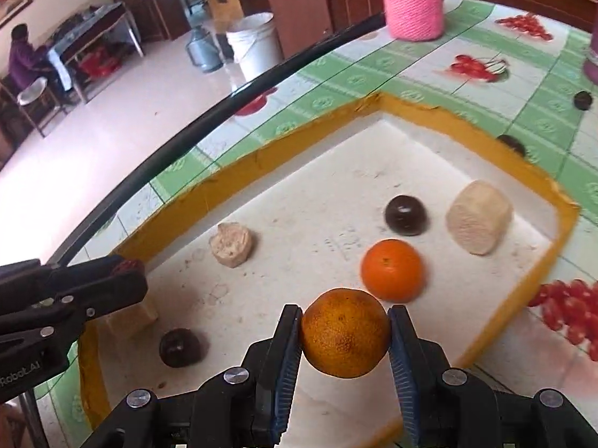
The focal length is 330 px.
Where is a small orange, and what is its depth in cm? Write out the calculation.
Location: (391, 267)
Edges: (360, 270), (425, 270)
Size in pixels = 425 - 360 = 65 px
True size ≈ 3.5 cm
Distance = focal length * true size / size in pixels = 330 * 3.5 / 65 = 17.8 cm
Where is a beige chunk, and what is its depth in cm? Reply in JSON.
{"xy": [481, 211], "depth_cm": 17.6}
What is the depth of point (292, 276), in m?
0.21
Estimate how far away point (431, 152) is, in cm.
24.7
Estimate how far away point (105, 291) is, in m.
0.13
